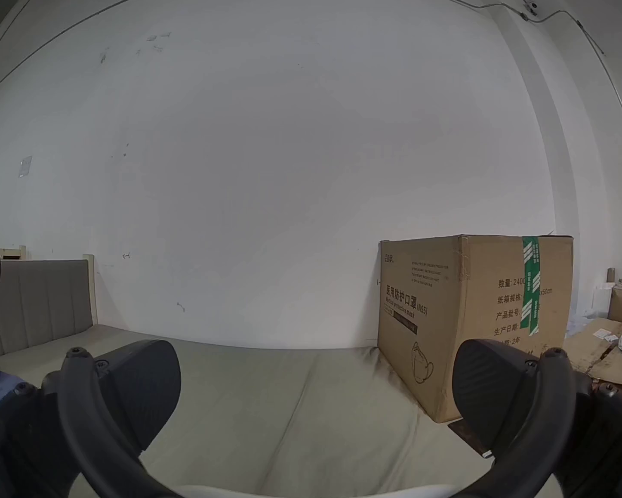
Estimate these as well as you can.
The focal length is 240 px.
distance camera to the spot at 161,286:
105.4 centimeters.
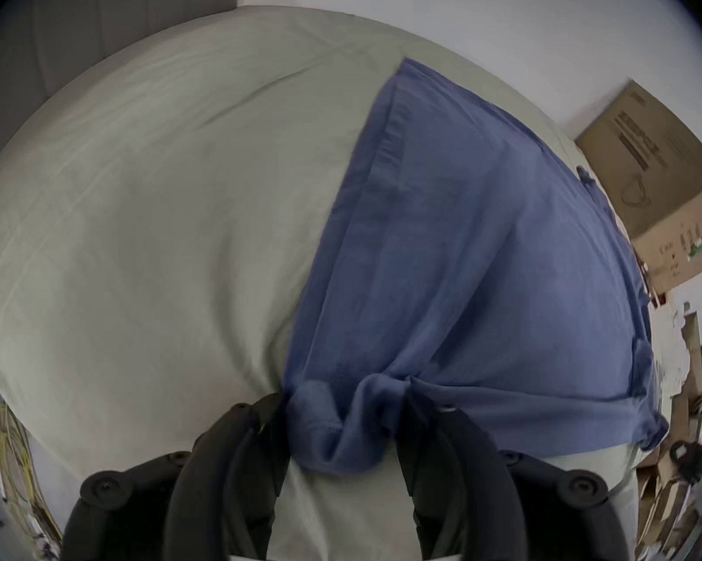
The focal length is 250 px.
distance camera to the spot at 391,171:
16.9 centimeters.
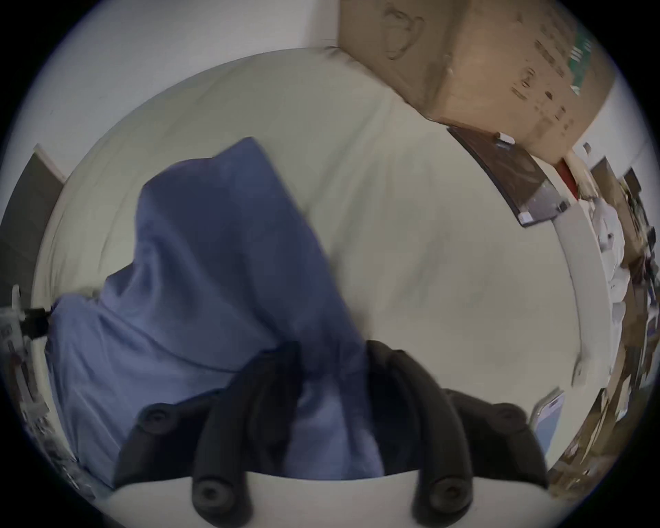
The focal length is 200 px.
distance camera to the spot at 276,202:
13.4 centimeters.
